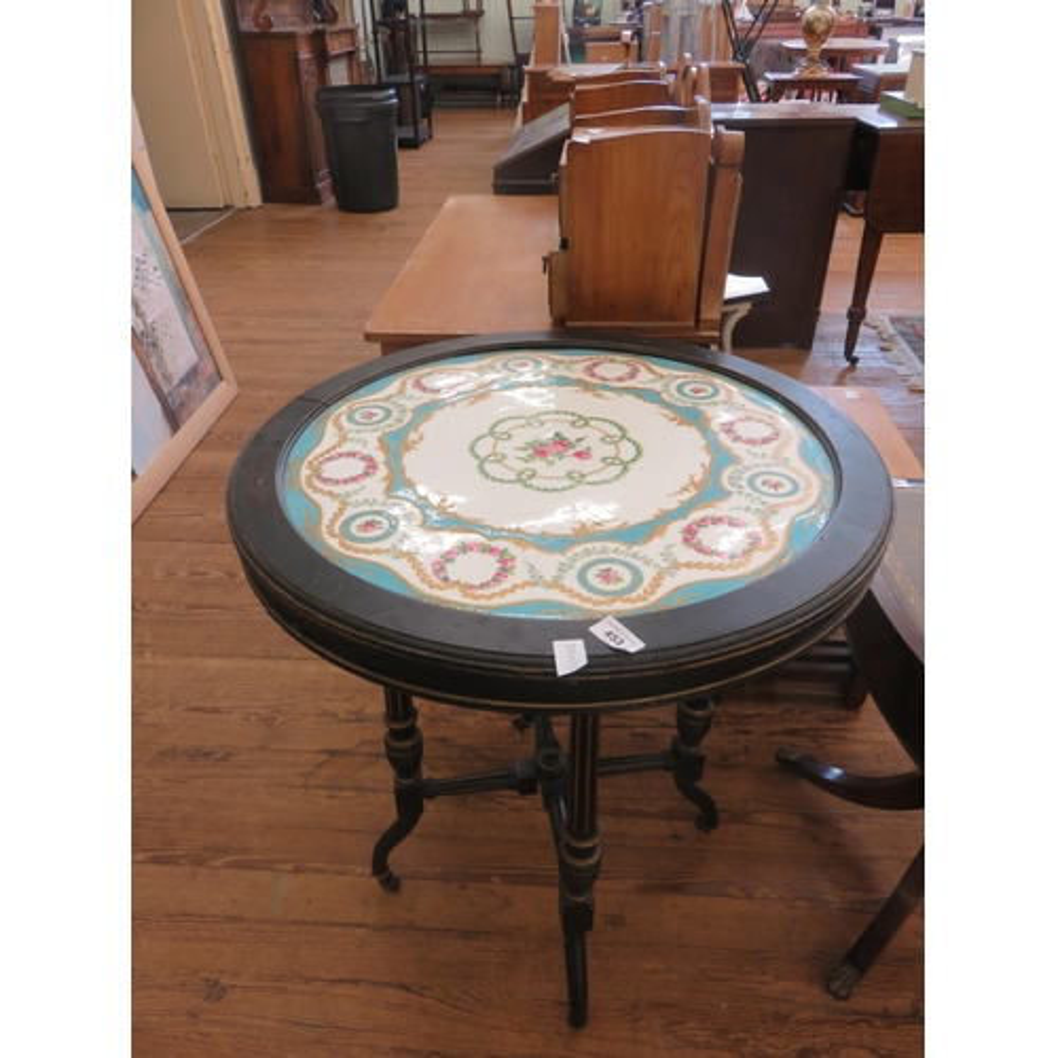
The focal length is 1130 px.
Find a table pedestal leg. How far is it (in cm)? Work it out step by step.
Position in the image: (580, 860)
Opposite edges: (574, 1027), (585, 716)
Span in pixels = √((585 − 574)² + (1027 − 716)²) = 311 px
Actual span ≈ 49.2 cm
Depth = focal length × actual span ÷ span in pixels = 1130 × 49.2 ÷ 311 = 178.8 cm
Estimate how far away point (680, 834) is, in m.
2.244
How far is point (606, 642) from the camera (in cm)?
136.9
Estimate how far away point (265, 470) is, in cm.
169.3
